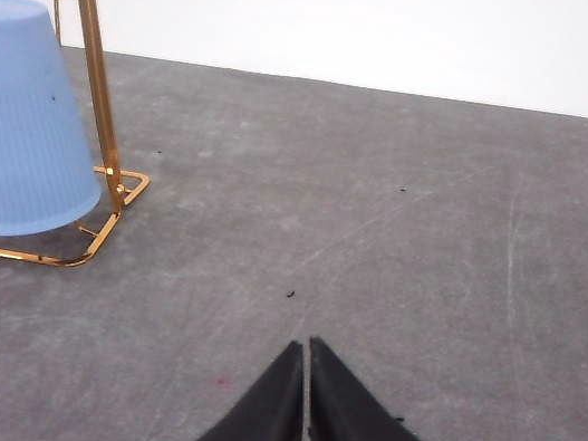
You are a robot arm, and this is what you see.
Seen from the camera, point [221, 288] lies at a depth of thirty-two centimetres.
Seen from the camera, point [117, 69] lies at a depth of sixty-seven centimetres.
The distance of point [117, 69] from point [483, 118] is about forty-seven centimetres.
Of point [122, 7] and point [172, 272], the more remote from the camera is point [122, 7].
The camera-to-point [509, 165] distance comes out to fifty-one centimetres.
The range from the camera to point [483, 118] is sixty-three centimetres.
